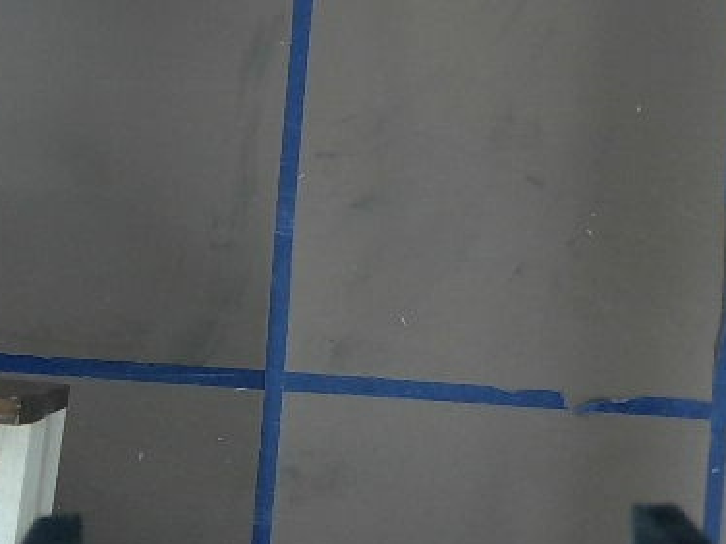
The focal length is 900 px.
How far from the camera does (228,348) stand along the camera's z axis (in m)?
0.469

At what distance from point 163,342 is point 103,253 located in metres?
0.056

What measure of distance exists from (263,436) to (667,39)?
0.984 feet

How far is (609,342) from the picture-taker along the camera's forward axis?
493mm

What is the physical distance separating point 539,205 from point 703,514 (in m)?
0.187

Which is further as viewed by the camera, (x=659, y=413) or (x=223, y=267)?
(x=659, y=413)

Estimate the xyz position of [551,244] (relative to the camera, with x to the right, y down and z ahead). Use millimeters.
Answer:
(99, -15, 485)

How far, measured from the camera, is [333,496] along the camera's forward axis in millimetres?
480

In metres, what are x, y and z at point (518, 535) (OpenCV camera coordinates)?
(0.081, 0.138, 0.494)

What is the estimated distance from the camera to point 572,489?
49.6 centimetres

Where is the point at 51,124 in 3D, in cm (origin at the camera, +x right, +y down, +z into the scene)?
(-16.2, -7.6, 45.0)

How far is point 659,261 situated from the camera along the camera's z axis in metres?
0.493

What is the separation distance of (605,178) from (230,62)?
0.680ft

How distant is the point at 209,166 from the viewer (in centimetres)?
46.1

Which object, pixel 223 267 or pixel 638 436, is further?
pixel 638 436

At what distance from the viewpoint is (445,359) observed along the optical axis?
48.3 centimetres

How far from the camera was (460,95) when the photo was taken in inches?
18.67

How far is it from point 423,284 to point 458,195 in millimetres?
50

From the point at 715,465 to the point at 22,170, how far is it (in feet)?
1.306

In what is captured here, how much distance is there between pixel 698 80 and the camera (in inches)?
19.24
